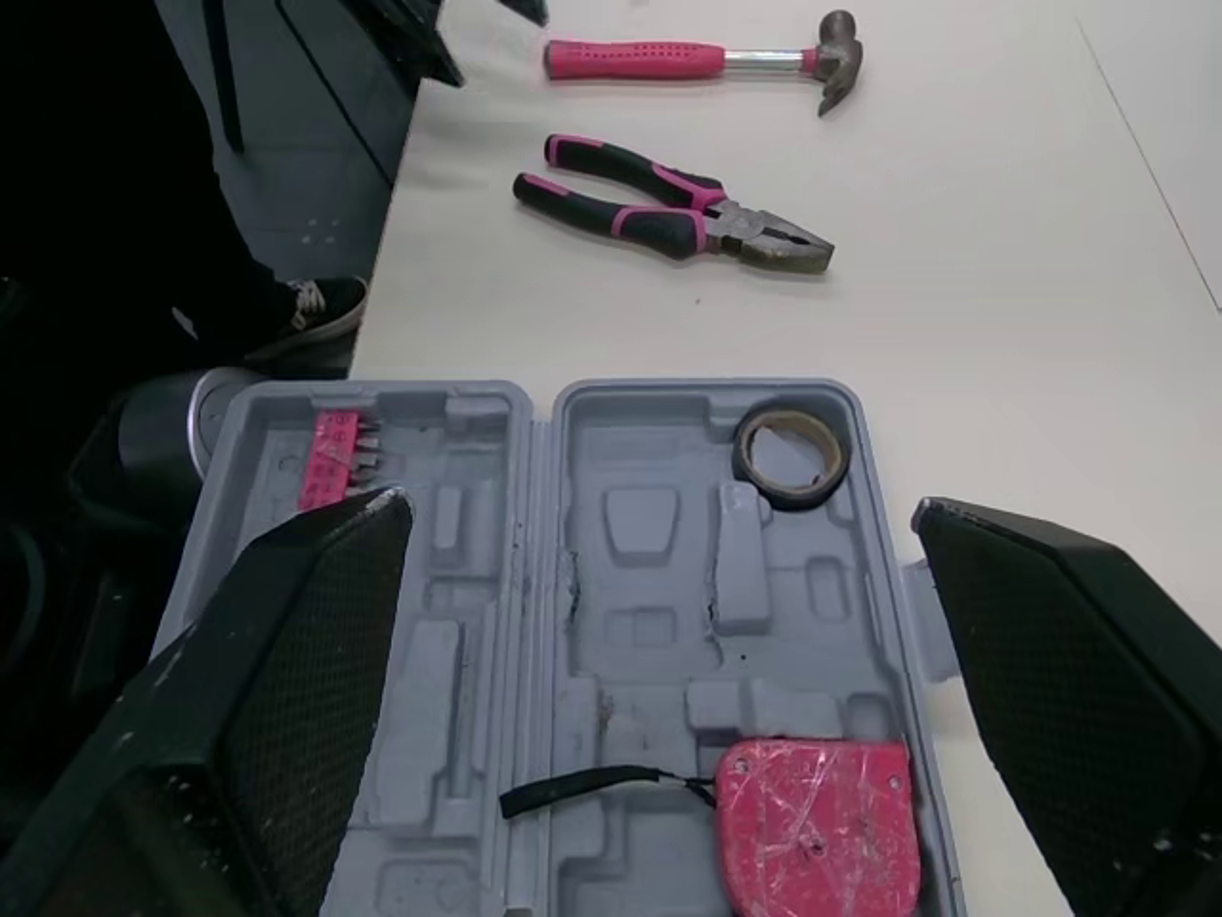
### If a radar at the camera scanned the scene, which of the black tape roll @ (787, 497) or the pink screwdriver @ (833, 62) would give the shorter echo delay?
the black tape roll

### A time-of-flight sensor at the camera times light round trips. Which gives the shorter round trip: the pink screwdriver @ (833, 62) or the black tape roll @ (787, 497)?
the black tape roll

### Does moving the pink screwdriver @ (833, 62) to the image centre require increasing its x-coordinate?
no

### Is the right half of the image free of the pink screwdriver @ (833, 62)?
no

